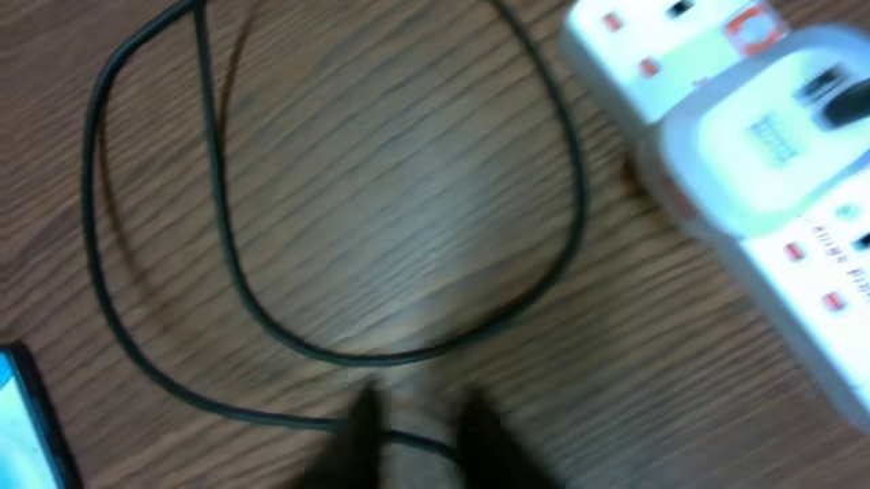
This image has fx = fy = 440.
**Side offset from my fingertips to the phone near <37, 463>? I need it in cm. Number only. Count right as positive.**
-18.1

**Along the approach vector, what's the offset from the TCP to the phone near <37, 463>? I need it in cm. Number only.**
6.7

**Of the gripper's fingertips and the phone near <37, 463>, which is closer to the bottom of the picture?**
the phone near <37, 463>

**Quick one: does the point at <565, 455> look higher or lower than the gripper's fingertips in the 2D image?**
lower

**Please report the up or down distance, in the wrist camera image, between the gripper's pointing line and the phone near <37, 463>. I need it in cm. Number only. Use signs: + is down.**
10.5

